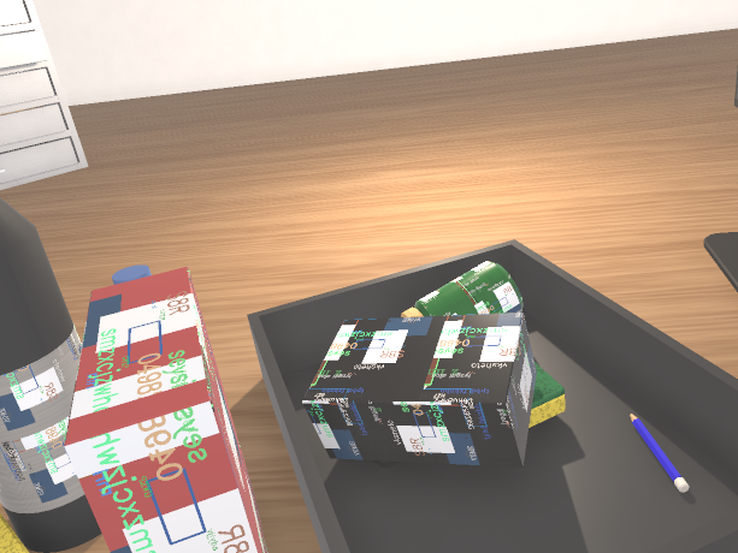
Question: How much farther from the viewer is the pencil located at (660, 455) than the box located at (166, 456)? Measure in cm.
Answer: 18.2 cm.

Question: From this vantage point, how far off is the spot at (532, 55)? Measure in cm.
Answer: 236.6 cm.

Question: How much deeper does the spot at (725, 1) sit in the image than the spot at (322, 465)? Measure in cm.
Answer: 175.7 cm.

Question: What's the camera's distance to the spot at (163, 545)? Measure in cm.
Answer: 30.7 cm.

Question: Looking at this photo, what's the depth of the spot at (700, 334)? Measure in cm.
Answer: 61.5 cm.

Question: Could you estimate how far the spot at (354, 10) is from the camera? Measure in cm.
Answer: 247.0 cm.

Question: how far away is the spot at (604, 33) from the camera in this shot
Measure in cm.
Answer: 239.0 cm.

